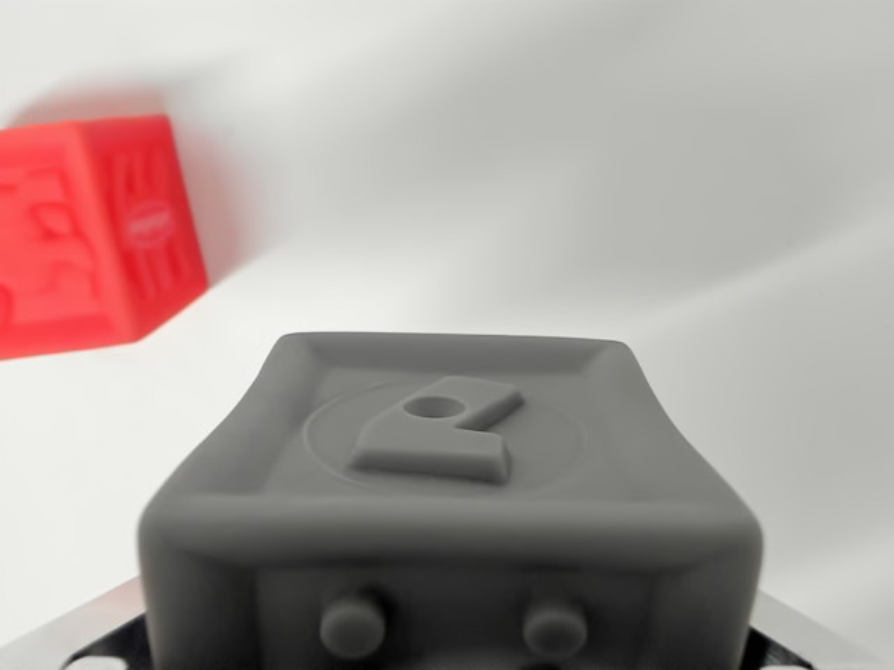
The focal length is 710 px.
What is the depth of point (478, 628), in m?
0.072
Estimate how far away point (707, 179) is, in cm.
21.3
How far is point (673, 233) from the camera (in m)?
0.218
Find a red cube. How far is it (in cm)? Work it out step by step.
Position in the image: (101, 257)
Edge pixels: (82, 122), (106, 344)
Apparent span = sqrt((106 - 82)^2 + (344 - 122)^2) = 223 px
True span: about 5.2 cm
Distance from the camera = focal length * true span / apparent span = 710 * 5.2 / 223 = 16.6 cm
